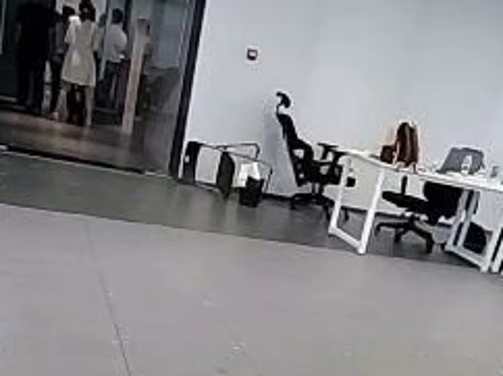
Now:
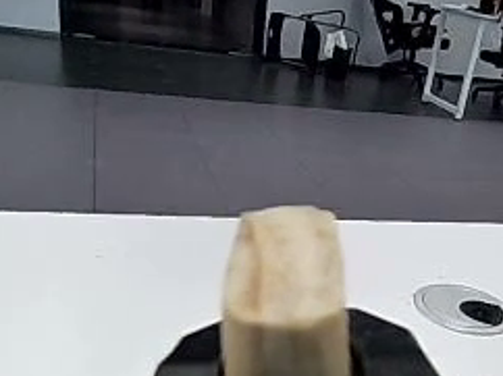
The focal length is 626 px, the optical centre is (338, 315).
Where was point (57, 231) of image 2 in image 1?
out of view
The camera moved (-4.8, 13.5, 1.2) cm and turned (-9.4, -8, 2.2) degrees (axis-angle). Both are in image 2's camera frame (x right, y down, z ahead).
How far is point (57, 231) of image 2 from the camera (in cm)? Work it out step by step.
Match in image 1: out of view, so can't triangulate
Depth ≈ 36.8 cm
